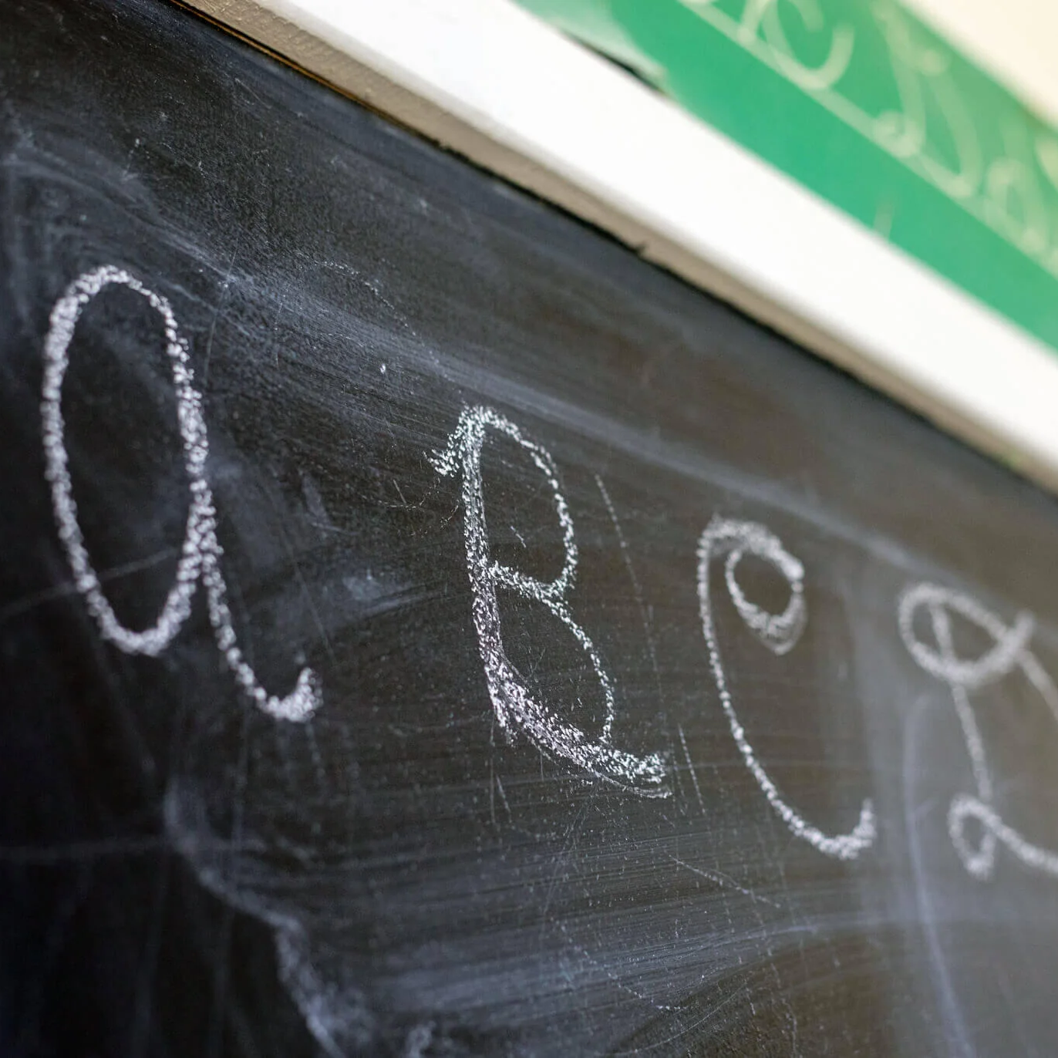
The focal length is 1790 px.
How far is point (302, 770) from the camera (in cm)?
43.9
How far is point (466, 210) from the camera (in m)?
0.541
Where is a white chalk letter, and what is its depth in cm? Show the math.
Position in the image: (198, 510)
Edge pixels: (65, 291), (278, 718)
Size in the image = √((278 - 65)² + (718 - 291)²) = 477 px
Physical size ≈ 11.5 cm
Depth = focal length × physical size / size in the image = 1790 × 11.5 / 477 = 43.2 cm
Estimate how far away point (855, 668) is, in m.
0.617
